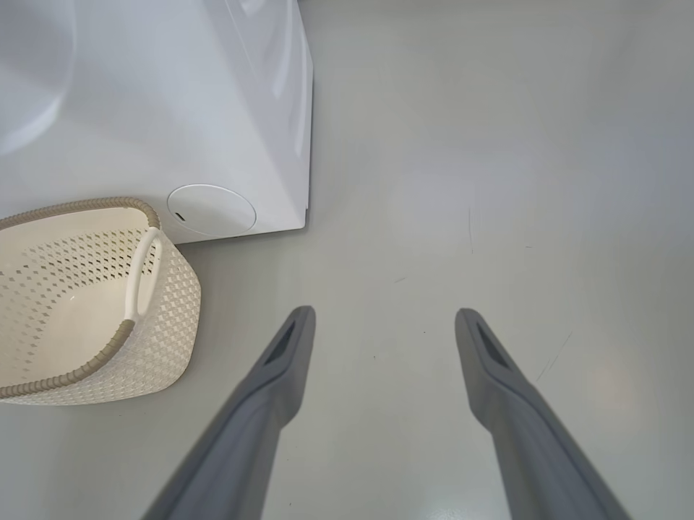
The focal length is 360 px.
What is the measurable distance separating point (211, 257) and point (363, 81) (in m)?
0.43

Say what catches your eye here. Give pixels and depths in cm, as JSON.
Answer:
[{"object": "round cover", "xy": [211, 210], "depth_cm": 47.1}, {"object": "machine", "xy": [150, 108], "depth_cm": 33.8}, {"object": "basket", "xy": [164, 318], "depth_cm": 39.5}]

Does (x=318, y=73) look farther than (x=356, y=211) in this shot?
Yes

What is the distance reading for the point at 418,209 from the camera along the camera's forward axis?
0.50 meters

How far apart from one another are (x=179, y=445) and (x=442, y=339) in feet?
1.06

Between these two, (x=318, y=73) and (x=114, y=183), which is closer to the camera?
(x=114, y=183)

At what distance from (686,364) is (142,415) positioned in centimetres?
61.4

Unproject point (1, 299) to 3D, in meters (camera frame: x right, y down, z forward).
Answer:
(-0.459, 0.052, 0.483)

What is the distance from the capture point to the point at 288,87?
487 mm

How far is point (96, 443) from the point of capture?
433 millimetres

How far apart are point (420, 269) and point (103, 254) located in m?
0.43

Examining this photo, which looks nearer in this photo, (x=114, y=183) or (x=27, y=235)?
(x=114, y=183)

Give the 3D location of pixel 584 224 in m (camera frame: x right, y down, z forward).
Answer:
(0.310, -0.046, 0.441)

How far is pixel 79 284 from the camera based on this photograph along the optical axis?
53.9cm

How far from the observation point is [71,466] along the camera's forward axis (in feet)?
1.39

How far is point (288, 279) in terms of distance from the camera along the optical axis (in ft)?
1.61

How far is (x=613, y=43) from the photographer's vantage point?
604 millimetres

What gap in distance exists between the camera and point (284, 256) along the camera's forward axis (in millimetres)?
510
